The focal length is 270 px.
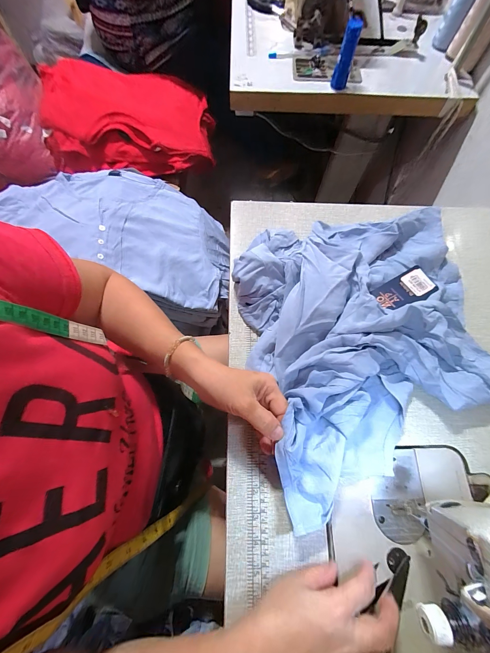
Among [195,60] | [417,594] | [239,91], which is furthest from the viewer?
[195,60]

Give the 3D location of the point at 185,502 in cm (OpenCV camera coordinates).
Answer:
(-9.2, 27.6, 40.9)

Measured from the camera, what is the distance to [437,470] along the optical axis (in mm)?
315

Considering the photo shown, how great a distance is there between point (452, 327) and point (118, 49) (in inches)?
47.93

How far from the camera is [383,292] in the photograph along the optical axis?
36.5 centimetres

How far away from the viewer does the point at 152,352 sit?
0.33 m

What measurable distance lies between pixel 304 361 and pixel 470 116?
2.421ft

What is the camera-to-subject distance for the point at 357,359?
0.31m

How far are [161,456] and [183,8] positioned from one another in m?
1.18

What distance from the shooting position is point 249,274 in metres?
0.35

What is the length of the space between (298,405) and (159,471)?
22.1cm

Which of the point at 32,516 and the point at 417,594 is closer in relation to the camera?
the point at 32,516

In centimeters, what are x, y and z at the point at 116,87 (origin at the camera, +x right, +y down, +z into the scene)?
(-36.9, -68.7, 79.3)

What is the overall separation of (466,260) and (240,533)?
517 mm

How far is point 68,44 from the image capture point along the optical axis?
121.1 cm

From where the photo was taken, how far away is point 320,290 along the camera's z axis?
1.094ft

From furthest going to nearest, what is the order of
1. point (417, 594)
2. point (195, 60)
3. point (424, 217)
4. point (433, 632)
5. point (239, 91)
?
point (195, 60), point (239, 91), point (424, 217), point (417, 594), point (433, 632)

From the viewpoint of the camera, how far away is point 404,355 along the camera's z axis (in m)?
0.34

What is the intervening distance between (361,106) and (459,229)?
1.186 feet

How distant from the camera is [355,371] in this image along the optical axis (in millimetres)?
301

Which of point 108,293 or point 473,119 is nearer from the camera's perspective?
point 108,293

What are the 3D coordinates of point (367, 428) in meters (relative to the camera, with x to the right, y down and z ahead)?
(0.156, 0.130, 0.329)

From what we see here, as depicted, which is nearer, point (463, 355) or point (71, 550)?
point (71, 550)
